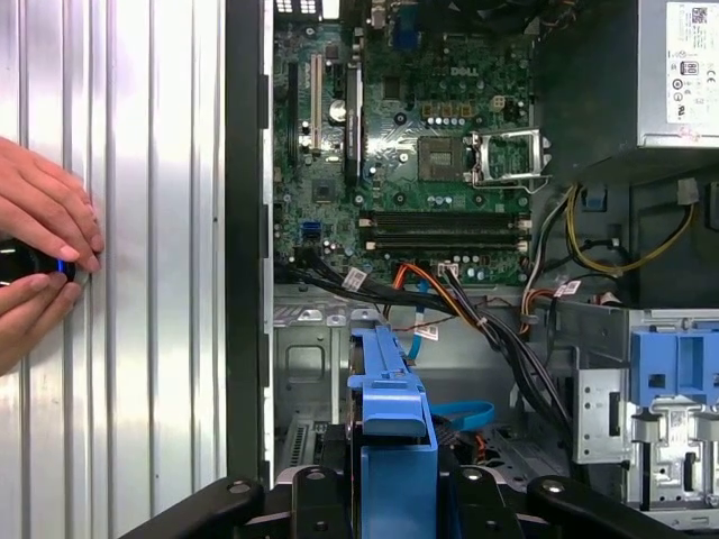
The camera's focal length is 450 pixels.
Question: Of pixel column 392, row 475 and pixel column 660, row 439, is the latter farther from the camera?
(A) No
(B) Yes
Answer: B

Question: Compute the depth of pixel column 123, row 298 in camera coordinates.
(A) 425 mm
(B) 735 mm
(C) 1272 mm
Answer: A

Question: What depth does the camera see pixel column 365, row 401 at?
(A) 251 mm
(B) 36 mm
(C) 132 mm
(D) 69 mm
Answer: C

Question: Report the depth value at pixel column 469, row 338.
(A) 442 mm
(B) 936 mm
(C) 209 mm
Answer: A

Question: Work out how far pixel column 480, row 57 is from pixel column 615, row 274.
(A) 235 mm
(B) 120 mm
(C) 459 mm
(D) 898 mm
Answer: A

